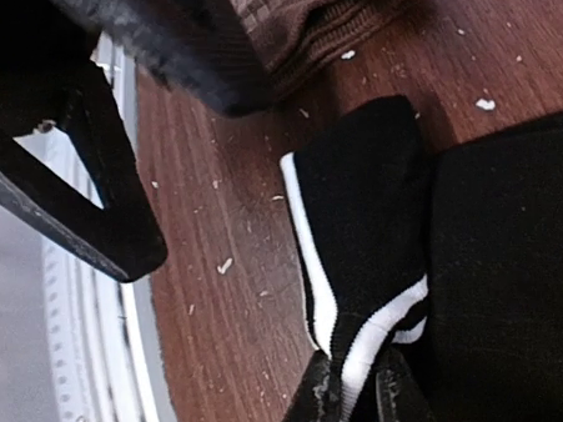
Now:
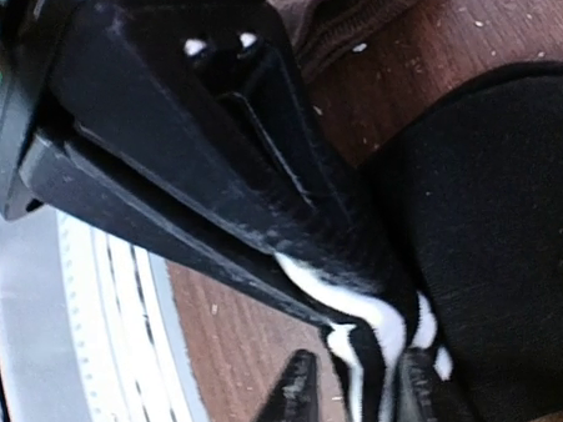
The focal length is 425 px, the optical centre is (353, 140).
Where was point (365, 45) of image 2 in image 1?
[353, 52]
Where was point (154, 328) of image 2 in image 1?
[130, 331]
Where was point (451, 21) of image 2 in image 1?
[435, 30]
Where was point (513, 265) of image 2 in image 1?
moved
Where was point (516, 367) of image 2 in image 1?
moved
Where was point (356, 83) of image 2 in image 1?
[343, 87]
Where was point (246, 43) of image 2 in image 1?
moved
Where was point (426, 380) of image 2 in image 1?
on the gripper
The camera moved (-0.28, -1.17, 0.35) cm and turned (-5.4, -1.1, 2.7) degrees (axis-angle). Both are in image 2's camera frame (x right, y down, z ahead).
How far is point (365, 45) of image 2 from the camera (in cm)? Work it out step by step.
Same point in image 1: (353, 52)
Lens distortion: small
Without the rotation = (353, 52) rotated by (5.4, 1.1, -2.7) degrees = (356, 9)
Parallax in y = 9 - 45 = -36 px
Pixels from centre = 9 - 140 = -131 px
Depth = (focal length * move down - pixels from centre * move ahead) / parallax = (425 * (-1.17) - (-131) * 0.35) / (-36) = (-497.25 - (-45.85)) / (-36) = -451.4 / (-36) = 12.5 cm
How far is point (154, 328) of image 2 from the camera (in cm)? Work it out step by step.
Same point in image 1: (130, 331)
Lens distortion: too large to triangulate
Depth ≈ 17.0 cm
